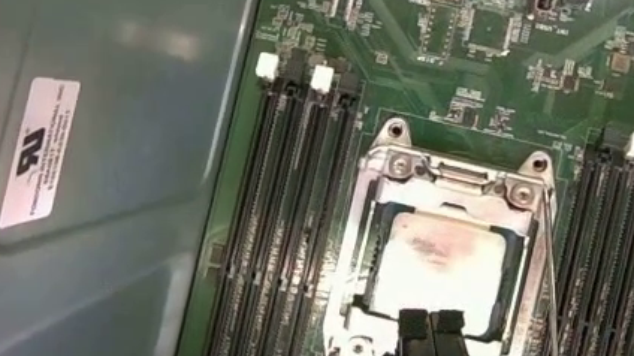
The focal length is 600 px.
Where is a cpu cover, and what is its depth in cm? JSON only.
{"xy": [443, 178], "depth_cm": 22.0}
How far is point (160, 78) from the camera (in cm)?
16.6
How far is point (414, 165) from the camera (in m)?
0.221
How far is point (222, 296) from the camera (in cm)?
22.3
